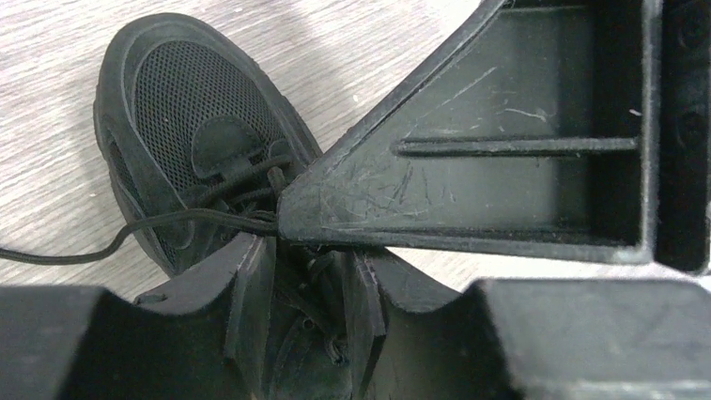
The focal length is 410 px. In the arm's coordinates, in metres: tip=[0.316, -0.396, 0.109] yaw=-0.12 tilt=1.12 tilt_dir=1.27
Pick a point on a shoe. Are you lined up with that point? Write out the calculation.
Shoe: at (206, 141)
Going straight down, the gripper lands at: (304, 225)
Offset right in the image ~ -0.035 m
Offset up in the image ~ 0.034 m
Image right, in the arm's axes = (cos(yaw), sin(yaw)) = (cos(-0.12), sin(-0.12)) = (0.993, -0.120)
Image up, in the arm's axes = (-sin(yaw), cos(yaw)) = (0.120, 0.993)
Move = offset right * image right + offset up * image up = -0.035 * (0.993, -0.120) + 0.034 * (0.120, 0.993) = (-0.031, 0.038) m
New position = tip + move = (0.316, -0.396) + (-0.031, 0.038) = (0.285, -0.358) m
Length of the move = sqrt((-0.031)**2 + 0.038**2) = 0.049 m
Lined up (within 0.02 m)? 0.049 >= 0.02, so no
